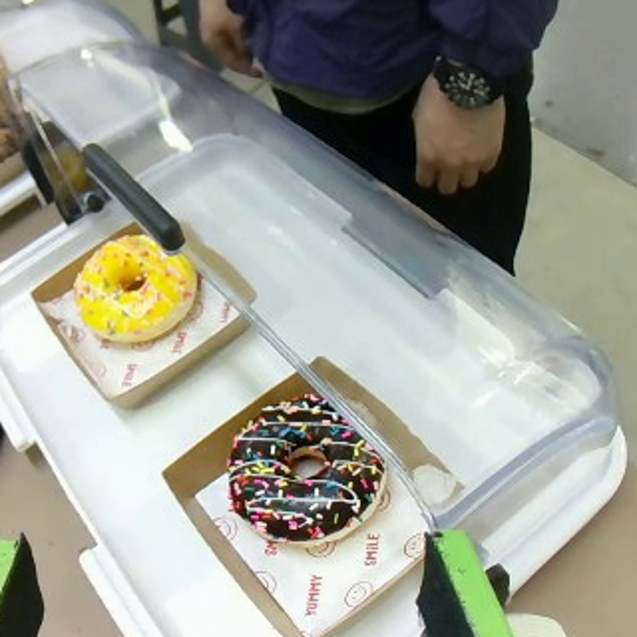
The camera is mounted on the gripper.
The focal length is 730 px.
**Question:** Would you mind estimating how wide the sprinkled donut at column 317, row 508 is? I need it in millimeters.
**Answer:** 88 millimeters

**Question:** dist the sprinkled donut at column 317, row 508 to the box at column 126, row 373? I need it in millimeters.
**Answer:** 182 millimeters

